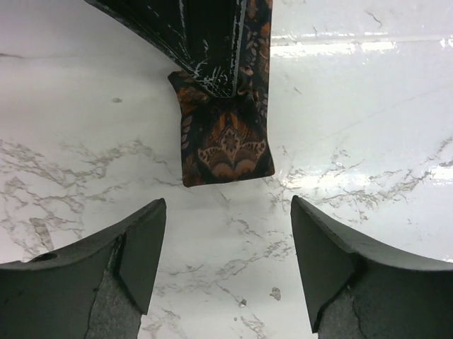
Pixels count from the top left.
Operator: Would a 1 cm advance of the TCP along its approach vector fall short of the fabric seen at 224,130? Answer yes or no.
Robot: Yes
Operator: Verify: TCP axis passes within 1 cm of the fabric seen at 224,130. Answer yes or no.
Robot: No
